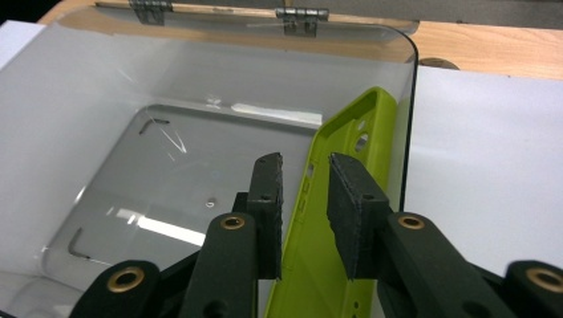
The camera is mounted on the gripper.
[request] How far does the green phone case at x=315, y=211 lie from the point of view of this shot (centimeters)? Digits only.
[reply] 18.4
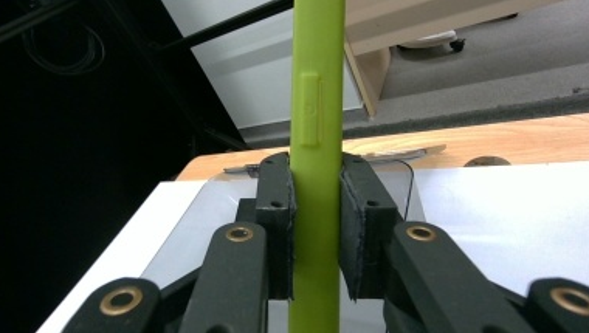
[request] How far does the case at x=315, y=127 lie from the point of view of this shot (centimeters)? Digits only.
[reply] 9.4
